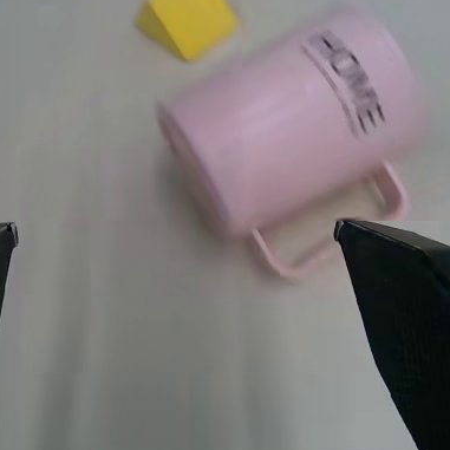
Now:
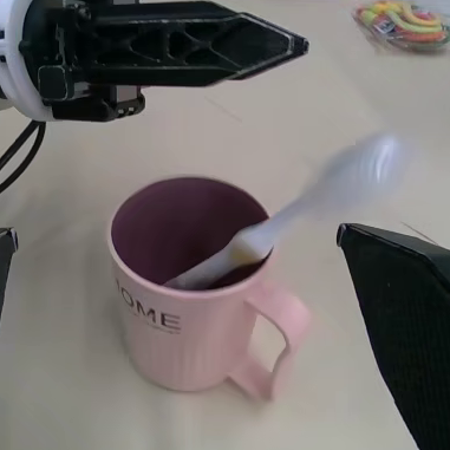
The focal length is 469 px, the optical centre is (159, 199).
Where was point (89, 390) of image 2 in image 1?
[113, 172]
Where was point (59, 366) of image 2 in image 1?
[88, 155]
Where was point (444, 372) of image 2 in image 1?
on the gripper
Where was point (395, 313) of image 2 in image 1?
on the gripper
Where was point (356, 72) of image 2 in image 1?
out of view
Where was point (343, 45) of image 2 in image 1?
out of view
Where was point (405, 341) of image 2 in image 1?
on the gripper
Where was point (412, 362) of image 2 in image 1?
on the gripper
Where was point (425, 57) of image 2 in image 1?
out of view
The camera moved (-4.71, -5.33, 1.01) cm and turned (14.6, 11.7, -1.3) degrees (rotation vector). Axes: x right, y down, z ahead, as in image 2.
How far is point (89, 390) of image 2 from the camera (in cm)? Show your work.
In image 1: (113, 172)
Lens distortion: small
Corrected for the turn = (113, 172) rotated by (-14.6, -11.7, 1.3) degrees = (10, 292)
Disparity in y = 292 - 390 = -98 px
Pixels from centre = 292 - 199 = 93 px
Depth = (focal length * move down - pixels from centre * move ahead) / disparity = (469 * (-5.33) - 93 * 1.01) / (-98) = (-2499.77 - 93.93) / (-98) = -2593.7 / (-98) = 26.5 cm
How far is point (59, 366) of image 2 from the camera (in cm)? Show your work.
In image 1: (88, 155)
Lens distortion: small
Corrected for the turn = (88, 155) rotated by (-14.6, -11.7, 1.3) degrees = (-16, 274)
Disparity in y = 274 - 366 = -92 px
Pixels from centre = 274 - 199 = 75 px
Depth = (focal length * move down - pixels from centre * move ahead) / disparity = (469 * (-5.33) - 75 * 1.01) / (-92) = (-2499.77 - 75.75) / (-92) = -2575.52 / (-92) = 28.0 cm
